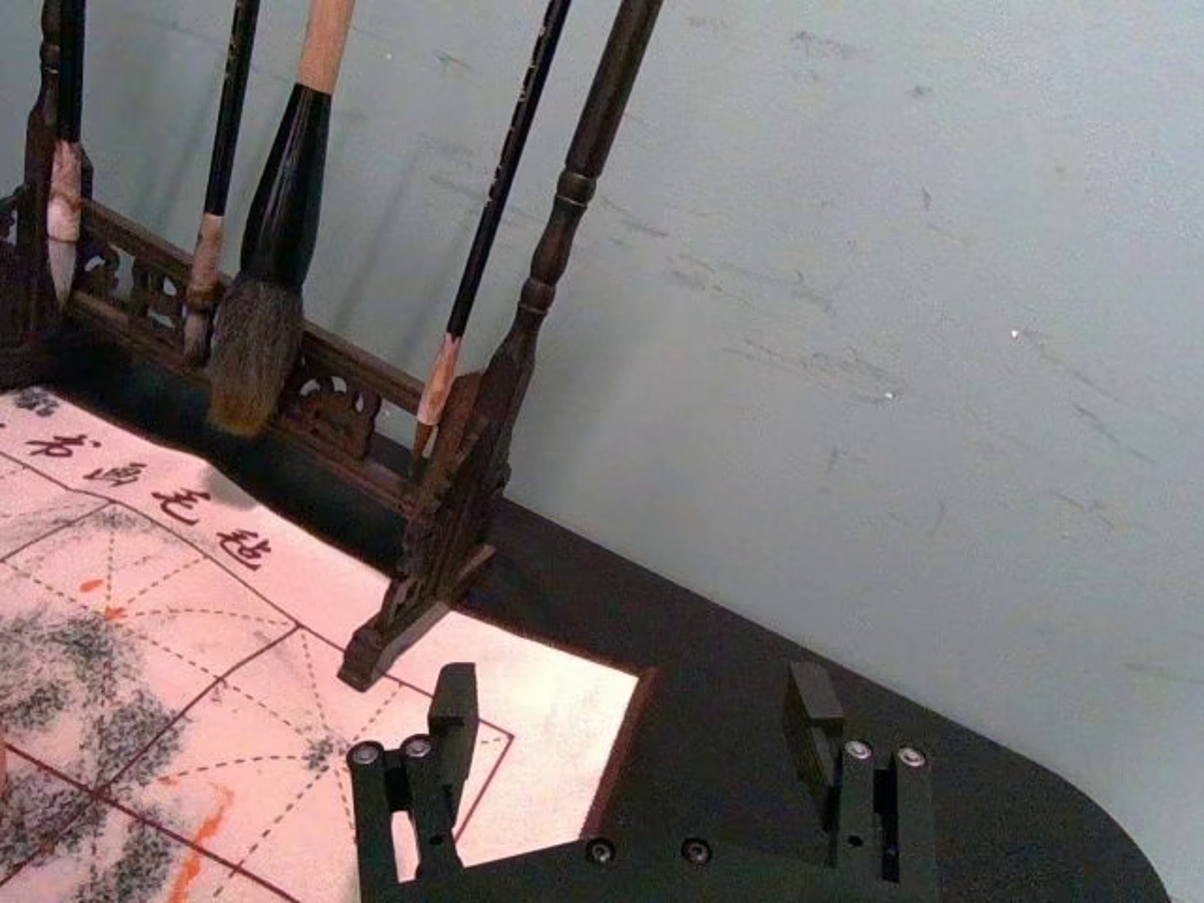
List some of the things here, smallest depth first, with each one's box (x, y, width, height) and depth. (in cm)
1. white calligraphy felt mat: [0, 389, 638, 514], 24.5 cm
2. calligraphy brush: [207, 0, 147, 436], 28.4 cm
3. calligraphy brush: [184, 0, 76, 365], 30.9 cm
4. calligraphy brush: [47, 0, 40, 307], 31.9 cm
5. dark wooden brush stand: [0, 0, 660, 690], 41.6 cm

